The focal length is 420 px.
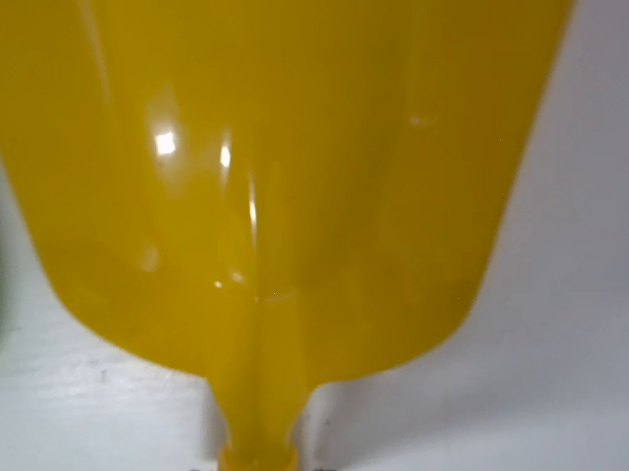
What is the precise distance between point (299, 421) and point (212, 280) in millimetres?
41

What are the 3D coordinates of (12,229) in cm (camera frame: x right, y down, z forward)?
(-5.9, -0.1, 7.5)

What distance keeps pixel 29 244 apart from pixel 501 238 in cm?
9.0

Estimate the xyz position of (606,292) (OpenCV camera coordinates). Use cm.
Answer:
(5.5, 1.0, 9.1)

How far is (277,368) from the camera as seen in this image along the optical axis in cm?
8.1

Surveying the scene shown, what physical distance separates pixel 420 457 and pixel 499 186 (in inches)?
2.44

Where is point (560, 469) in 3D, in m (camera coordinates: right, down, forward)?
(0.055, 0.051, 0.106)

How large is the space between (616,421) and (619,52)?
0.235ft

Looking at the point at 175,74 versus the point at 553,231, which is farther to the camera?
the point at 553,231

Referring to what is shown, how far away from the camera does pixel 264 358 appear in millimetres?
80

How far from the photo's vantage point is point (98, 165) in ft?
0.223

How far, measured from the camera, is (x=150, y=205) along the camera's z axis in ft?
0.234

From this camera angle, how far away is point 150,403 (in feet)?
0.310

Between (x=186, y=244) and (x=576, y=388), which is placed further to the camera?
(x=576, y=388)

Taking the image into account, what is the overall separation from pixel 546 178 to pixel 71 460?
0.122 metres

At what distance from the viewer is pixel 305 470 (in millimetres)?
101

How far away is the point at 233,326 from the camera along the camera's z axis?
0.079m

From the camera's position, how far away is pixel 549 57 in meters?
0.072

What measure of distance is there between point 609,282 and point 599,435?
0.118ft

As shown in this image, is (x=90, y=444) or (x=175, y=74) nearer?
(x=175, y=74)

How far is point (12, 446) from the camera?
96mm
